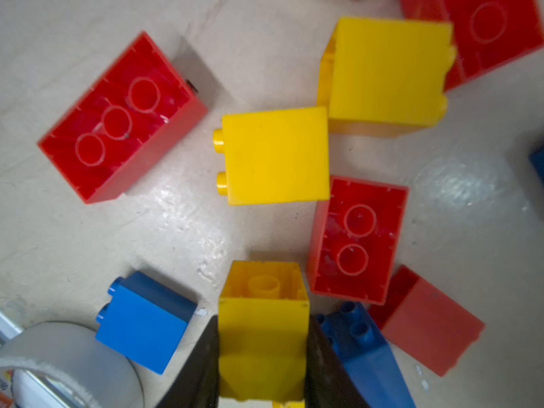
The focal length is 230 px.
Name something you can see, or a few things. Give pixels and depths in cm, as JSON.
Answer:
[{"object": "yellow lego", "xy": [263, 339], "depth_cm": 8.1}, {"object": "blue lego", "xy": [146, 320], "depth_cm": 11.2}]

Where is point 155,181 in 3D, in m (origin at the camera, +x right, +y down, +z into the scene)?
(-0.061, -0.011, 0.119)

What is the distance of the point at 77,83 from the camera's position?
0.369 feet

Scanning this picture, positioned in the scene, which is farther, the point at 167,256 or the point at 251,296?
the point at 167,256

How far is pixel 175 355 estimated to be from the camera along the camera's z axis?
13.1 cm

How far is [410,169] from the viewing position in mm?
118

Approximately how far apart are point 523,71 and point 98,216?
0.726ft

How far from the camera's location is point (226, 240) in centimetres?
12.2

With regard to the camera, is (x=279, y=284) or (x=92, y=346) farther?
(x=92, y=346)

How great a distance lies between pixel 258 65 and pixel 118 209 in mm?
101

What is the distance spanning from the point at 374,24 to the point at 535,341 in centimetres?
17.3

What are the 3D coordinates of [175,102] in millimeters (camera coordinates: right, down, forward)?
(-43, -43, 100)

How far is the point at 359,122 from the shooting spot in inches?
3.48

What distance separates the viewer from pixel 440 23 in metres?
0.09

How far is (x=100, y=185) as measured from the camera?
0.314 ft

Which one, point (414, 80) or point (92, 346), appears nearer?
point (414, 80)

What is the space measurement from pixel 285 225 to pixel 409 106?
7.1cm

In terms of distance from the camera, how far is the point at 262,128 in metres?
0.09
